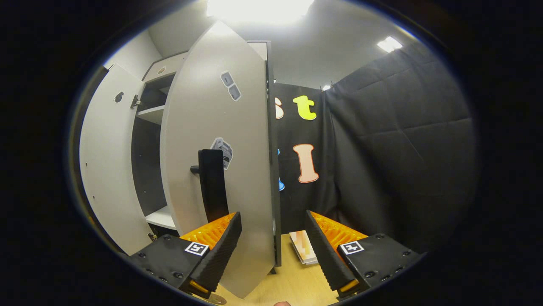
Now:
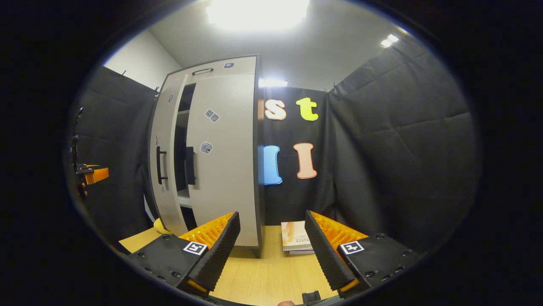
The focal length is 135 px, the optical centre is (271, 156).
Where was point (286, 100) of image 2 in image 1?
[282, 97]
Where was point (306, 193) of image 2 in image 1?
[308, 197]
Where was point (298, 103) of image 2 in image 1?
[295, 101]
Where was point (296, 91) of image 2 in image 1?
[292, 88]
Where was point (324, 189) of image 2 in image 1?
[325, 191]
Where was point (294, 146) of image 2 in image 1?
[294, 147]
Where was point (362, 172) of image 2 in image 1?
[367, 173]
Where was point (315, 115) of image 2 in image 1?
[313, 114]
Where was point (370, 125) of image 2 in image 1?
[375, 126]
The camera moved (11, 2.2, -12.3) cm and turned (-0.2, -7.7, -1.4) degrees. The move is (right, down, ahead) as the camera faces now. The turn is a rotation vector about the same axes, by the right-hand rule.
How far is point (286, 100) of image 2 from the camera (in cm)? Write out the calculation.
Same point in image 1: (282, 97)
Lens distortion: too large to triangulate
Estimated depth ≈ 113.5 cm
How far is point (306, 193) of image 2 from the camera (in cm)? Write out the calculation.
Same point in image 1: (308, 197)
Lens distortion: too large to triangulate
Estimated depth ≈ 101.2 cm
